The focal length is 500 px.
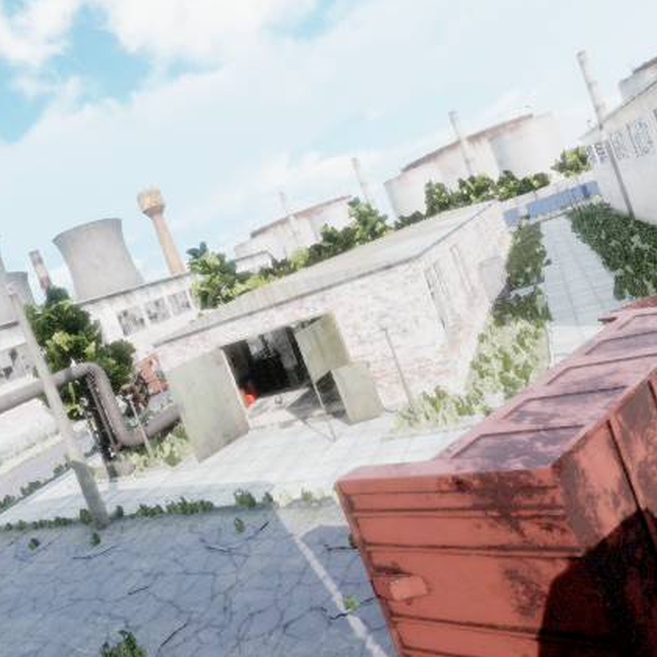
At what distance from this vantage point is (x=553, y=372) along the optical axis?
8.40m

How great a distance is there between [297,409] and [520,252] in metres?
31.4

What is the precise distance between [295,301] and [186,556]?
9734mm

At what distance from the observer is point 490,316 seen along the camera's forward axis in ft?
85.3

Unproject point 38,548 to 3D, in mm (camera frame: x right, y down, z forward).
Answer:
(-10235, 7716, 16807)

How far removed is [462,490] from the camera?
6.37 metres

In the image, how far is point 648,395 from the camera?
7269 millimetres

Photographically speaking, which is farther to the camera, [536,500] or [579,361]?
[579,361]

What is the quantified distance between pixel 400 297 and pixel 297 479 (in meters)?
7.10

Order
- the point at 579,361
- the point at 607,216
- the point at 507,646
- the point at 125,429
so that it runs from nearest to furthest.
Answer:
the point at 507,646 → the point at 579,361 → the point at 125,429 → the point at 607,216

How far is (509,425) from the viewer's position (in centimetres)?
709

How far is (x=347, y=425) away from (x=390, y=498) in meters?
12.0

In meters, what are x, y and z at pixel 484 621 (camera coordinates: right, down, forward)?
(1.85, 3.60, 6.77)

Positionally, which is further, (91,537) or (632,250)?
(632,250)

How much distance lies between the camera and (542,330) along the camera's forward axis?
22.2 m

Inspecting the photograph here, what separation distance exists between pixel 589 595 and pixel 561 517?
92 cm

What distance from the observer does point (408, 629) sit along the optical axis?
7.36 metres

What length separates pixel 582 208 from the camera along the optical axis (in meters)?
66.2

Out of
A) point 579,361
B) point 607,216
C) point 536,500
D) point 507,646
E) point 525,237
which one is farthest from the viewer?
point 525,237

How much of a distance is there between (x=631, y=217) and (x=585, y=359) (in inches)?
1619

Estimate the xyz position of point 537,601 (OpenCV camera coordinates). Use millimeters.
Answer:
(2333, 3119, 6378)

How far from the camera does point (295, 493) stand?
48.1 ft

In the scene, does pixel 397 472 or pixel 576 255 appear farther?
pixel 576 255
